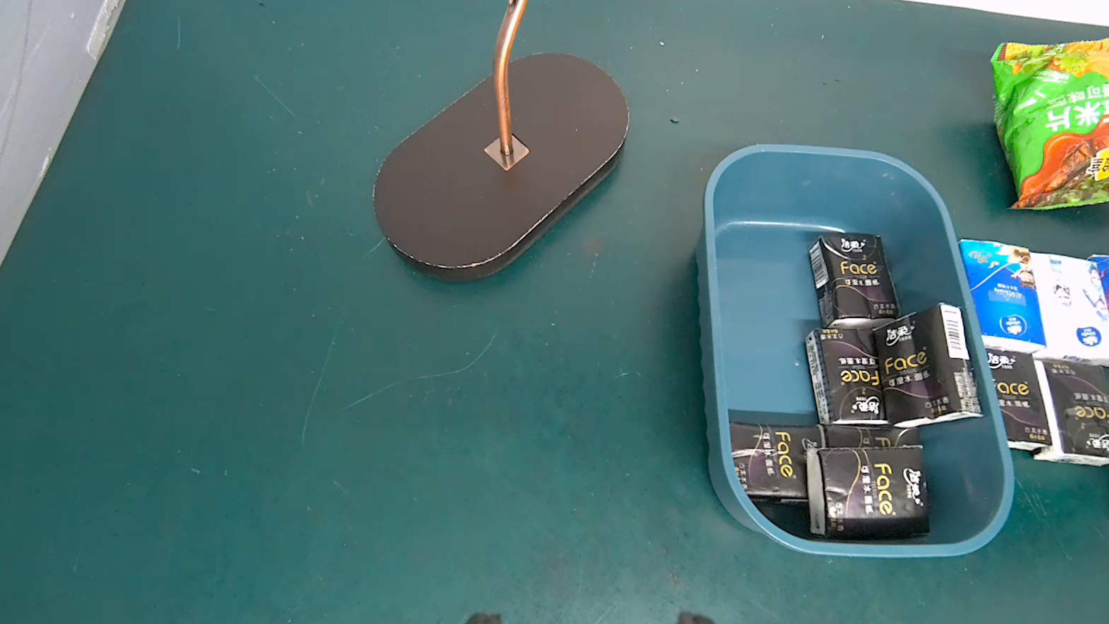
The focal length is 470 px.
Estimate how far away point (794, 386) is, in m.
0.328
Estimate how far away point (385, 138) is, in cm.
37.3
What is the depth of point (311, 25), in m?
0.403
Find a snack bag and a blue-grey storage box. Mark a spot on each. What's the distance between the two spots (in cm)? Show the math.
Snack bag: at (1075, 112), depth ≈ 36.0 cm
Blue-grey storage box: at (784, 194), depth ≈ 34.4 cm
Offset across the image ≈ 23.8 cm
Depth offset = 36.0 − 34.4 = 1.6 cm
Straight-line distance = √(offset across the image² + depth offset²) = √(23.8² + 1.6²) = 23.9 cm
